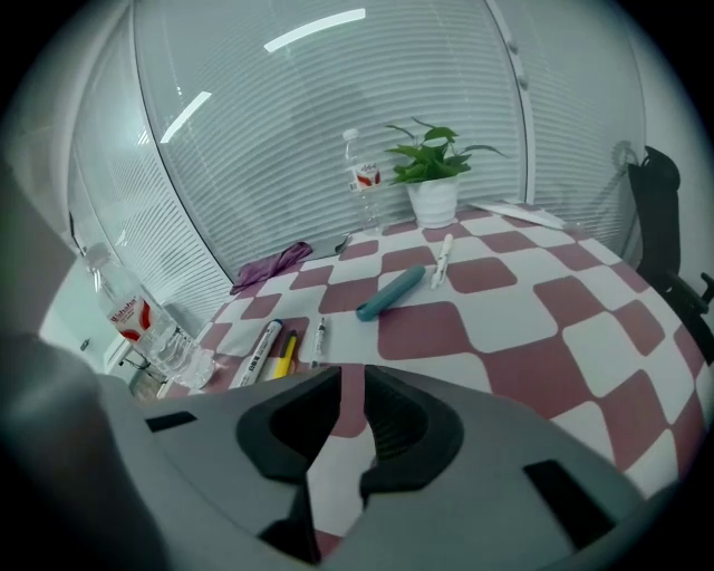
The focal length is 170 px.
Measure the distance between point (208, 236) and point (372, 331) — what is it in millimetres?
697

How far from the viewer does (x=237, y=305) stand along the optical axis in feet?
1.088

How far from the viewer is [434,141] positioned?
0.317 metres

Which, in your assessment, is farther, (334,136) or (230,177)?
(230,177)

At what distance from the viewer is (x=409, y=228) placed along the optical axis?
359mm

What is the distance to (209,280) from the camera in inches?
24.14

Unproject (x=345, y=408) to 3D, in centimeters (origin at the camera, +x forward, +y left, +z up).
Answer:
(12.0, 0.9, -10.4)

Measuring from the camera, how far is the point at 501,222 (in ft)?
0.870

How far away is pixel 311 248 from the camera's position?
1.416 ft

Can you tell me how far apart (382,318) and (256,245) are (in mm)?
524

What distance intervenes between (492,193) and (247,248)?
79.6 cm

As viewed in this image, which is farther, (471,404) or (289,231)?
(289,231)

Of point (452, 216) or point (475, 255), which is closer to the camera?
point (475, 255)

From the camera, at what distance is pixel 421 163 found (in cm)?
25.3

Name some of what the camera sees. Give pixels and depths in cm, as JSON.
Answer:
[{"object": "white marker", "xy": [258, 350], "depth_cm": 18.0}, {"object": "yellow pen", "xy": [287, 352], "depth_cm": 17.3}, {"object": "thin pen", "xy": [319, 334], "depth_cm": 18.8}, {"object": "teal pen", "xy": [391, 293], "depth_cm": 18.8}, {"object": "white pen", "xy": [443, 258], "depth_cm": 22.1}]

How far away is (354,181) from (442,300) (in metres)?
0.282

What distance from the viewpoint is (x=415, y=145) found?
321 millimetres

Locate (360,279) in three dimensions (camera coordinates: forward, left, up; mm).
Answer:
(260, -7, 5)
